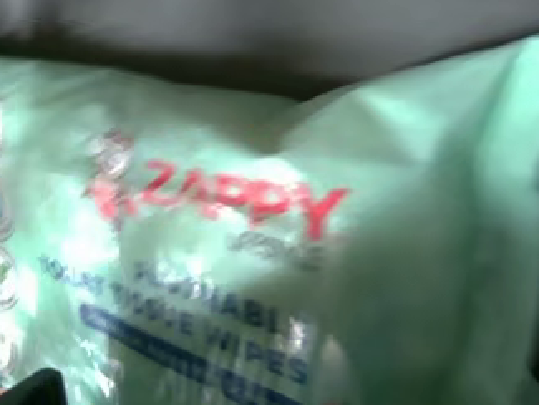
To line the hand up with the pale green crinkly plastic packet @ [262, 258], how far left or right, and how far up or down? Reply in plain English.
About 2 mm right and 34 mm up.
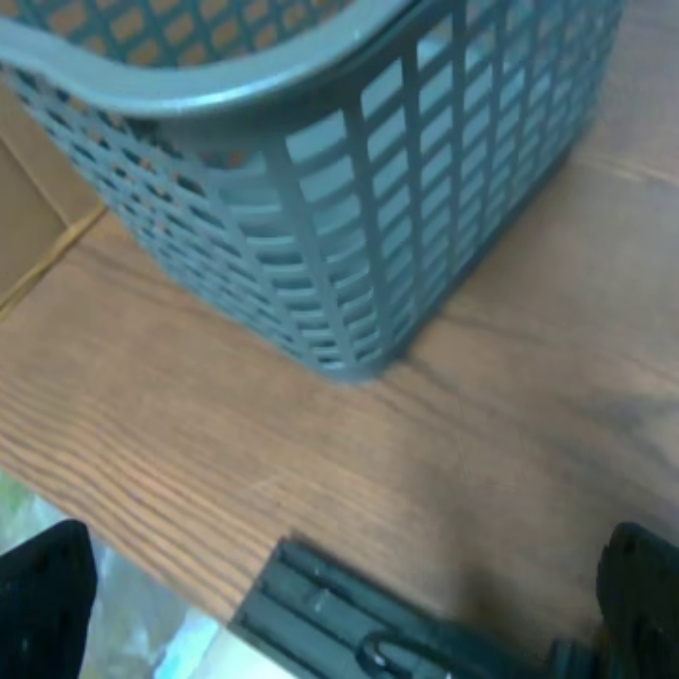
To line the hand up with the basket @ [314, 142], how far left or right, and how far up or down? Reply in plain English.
About 10 mm left and 37 mm up.
